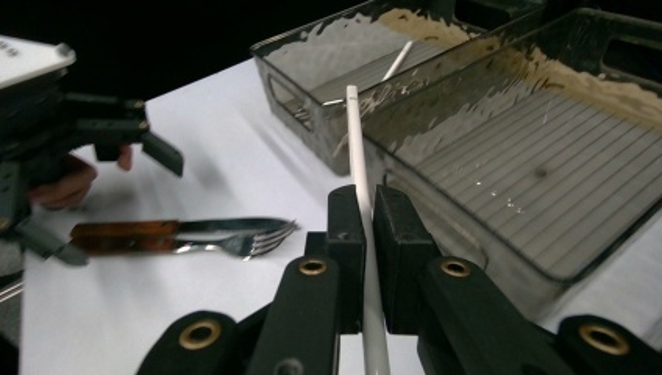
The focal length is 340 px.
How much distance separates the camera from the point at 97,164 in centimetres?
37.9

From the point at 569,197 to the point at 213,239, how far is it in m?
0.282

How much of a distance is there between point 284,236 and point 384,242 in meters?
0.196

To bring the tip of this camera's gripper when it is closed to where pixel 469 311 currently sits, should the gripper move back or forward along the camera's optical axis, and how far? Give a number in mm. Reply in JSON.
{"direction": "back", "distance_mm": 56}

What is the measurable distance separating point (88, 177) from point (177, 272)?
118 mm

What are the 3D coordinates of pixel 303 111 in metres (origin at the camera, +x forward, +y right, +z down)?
(0.337, -0.027, -0.075)

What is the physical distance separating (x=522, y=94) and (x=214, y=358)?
38.0 cm

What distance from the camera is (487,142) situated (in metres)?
0.311

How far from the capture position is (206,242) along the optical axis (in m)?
0.275

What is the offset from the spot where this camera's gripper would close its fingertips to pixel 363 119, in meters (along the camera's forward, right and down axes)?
(0.124, 0.014, -0.054)

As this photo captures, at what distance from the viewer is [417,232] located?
7.7cm

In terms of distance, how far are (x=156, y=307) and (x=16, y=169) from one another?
12.8 cm

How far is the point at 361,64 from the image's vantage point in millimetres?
435

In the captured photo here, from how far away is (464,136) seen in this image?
0.320 m

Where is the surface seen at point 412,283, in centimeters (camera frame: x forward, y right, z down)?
(7.5, 1.8, 2.1)

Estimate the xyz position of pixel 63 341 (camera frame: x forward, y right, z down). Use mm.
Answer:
(239, -189, 109)

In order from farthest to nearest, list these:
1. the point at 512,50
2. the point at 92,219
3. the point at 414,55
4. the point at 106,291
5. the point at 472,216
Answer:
the point at 414,55
the point at 92,219
the point at 512,50
the point at 106,291
the point at 472,216

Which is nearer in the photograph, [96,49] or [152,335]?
[152,335]

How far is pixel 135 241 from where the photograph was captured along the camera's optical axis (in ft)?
0.918

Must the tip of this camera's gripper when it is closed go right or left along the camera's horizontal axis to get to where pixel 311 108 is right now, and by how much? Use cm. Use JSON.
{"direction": "left", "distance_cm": 2.4}

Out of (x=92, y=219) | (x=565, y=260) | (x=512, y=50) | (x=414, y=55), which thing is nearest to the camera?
(x=565, y=260)

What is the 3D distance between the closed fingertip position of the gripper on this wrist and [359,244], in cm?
3.9

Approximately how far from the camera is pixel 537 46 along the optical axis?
30.6cm

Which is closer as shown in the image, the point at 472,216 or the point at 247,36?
the point at 472,216

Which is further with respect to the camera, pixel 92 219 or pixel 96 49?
pixel 96 49

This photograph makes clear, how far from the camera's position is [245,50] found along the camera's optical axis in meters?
0.553

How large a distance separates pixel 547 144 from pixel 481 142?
0.054 metres
